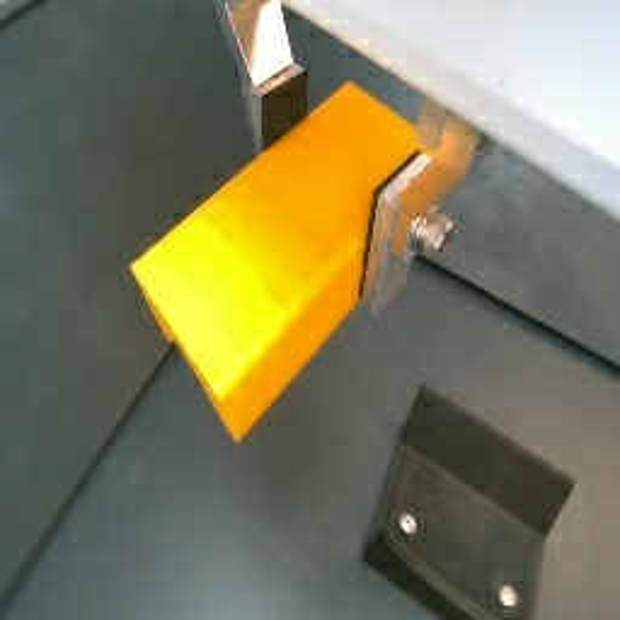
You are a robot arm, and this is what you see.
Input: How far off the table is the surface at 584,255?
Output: 4.9 centimetres
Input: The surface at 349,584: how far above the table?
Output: 0.0 centimetres
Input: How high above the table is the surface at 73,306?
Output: 6.4 centimetres
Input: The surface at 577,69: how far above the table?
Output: 27.9 centimetres
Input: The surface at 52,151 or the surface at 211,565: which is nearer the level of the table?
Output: the surface at 211,565
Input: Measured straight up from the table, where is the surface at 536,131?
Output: 27.2 centimetres
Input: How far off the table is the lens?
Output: 31.1 centimetres
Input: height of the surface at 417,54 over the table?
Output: 27.1 centimetres
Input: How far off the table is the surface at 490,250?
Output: 3.0 centimetres
